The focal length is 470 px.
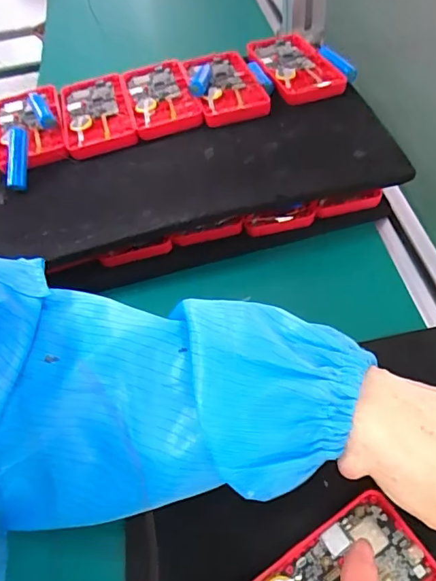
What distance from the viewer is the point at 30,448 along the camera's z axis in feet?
0.85

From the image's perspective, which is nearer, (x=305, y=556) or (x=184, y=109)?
(x=305, y=556)

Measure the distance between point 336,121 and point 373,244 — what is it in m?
0.12

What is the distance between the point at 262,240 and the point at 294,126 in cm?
11.1

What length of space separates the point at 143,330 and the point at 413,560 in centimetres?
19.2

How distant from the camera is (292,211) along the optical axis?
39.0 cm

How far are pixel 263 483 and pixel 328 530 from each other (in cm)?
6.7

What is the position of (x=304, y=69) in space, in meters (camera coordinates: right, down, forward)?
(0.086, -0.216, 0.458)

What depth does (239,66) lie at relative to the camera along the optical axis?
1.569 ft

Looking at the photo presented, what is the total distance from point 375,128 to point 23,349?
33.1 cm

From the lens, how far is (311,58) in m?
0.47

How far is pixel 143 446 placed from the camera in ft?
0.80

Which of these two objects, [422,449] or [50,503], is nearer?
[422,449]

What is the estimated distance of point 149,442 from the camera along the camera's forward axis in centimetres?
24.4

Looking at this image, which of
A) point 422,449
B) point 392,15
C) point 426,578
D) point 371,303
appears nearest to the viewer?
point 422,449

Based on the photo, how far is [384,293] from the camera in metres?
0.38

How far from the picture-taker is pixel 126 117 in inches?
17.54

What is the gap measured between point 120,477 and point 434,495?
159 mm

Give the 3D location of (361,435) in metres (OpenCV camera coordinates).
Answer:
(0.066, 0.067, 0.208)

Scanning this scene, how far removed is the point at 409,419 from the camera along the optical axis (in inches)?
8.05

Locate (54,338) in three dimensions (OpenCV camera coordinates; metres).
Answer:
(-0.087, 0.026, 0.265)

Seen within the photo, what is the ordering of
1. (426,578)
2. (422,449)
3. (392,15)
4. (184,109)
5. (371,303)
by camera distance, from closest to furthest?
(422,449) → (426,578) → (371,303) → (184,109) → (392,15)

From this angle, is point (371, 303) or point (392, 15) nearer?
point (371, 303)
